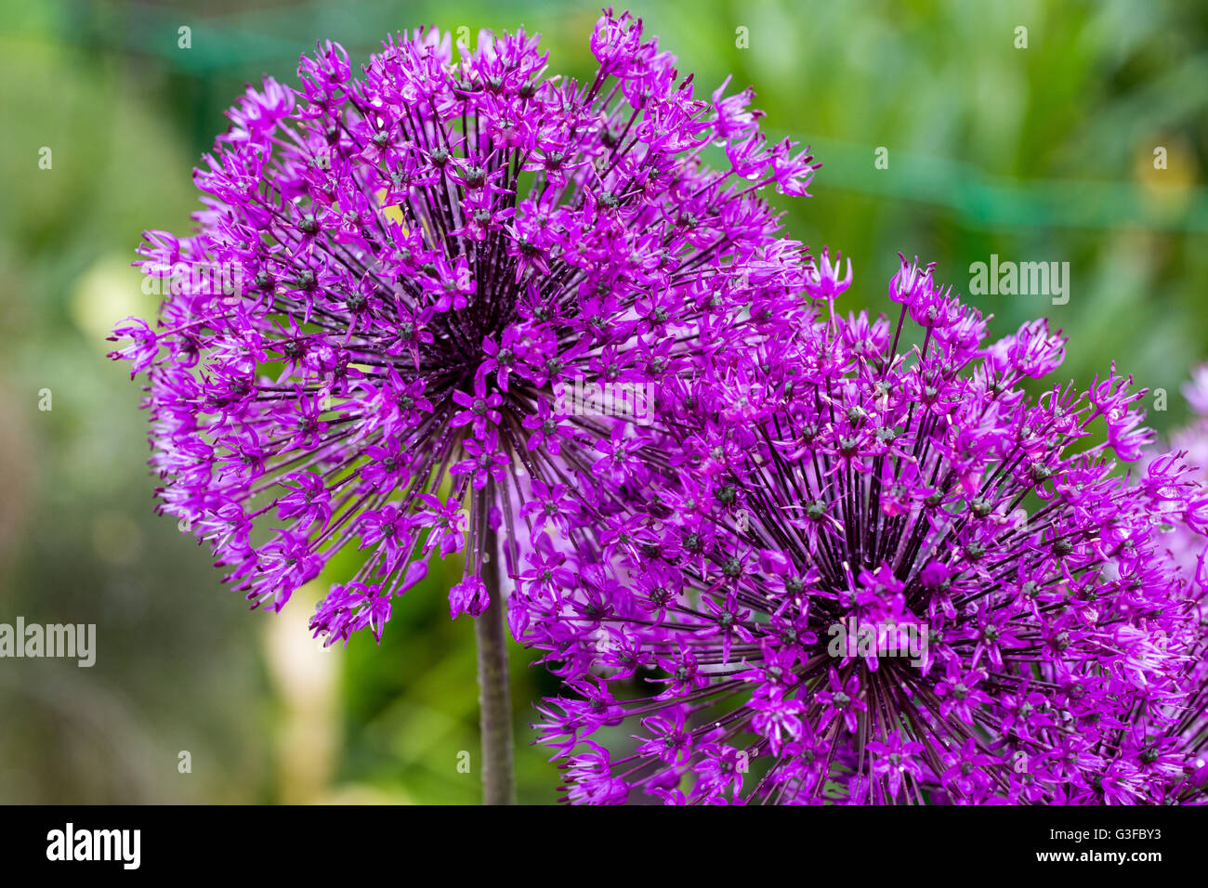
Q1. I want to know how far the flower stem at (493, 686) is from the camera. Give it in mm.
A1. Somewhere near 216 mm.

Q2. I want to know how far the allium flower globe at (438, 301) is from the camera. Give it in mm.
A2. Somewhere near 204 mm.

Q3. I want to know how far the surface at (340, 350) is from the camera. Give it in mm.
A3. Somewhere near 206 mm.

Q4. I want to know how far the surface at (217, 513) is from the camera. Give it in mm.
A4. Somewhere near 206 mm.

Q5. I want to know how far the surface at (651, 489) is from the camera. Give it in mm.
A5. Somewhere near 203 mm.

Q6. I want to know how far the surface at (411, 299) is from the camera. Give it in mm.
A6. Somewhere near 212 mm.

